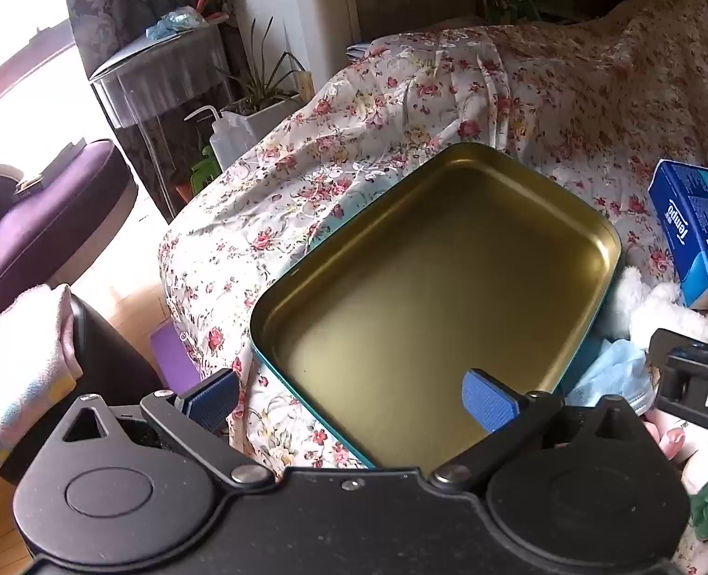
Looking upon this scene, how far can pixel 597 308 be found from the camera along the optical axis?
211 mm

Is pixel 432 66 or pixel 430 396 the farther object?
pixel 432 66

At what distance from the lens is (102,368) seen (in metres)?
0.405

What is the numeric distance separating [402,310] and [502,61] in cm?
33.8

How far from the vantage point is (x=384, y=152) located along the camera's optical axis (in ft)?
1.243

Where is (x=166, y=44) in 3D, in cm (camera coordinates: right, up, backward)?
(-35.6, 46.3, -46.3)

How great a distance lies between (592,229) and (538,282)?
0.093 meters

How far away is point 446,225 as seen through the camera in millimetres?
303

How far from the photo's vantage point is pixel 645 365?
18.1cm

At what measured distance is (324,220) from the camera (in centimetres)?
30.3

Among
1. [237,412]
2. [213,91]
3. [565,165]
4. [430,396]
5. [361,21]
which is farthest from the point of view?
[213,91]

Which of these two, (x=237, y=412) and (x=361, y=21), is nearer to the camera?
(x=237, y=412)

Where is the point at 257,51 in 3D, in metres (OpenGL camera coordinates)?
(-0.210, 0.514, -0.605)

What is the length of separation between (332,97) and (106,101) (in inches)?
22.78

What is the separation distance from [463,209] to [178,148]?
36.07 inches

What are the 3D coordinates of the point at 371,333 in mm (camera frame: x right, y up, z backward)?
(13, -34, -256)

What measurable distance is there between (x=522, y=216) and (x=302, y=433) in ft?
0.885

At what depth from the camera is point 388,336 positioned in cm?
25.4

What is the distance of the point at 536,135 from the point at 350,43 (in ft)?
1.005

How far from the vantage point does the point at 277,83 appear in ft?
1.836

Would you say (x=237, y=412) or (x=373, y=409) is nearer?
(x=373, y=409)

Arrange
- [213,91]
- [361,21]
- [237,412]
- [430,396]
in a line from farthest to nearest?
1. [213,91]
2. [361,21]
3. [237,412]
4. [430,396]

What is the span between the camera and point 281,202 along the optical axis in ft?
1.181
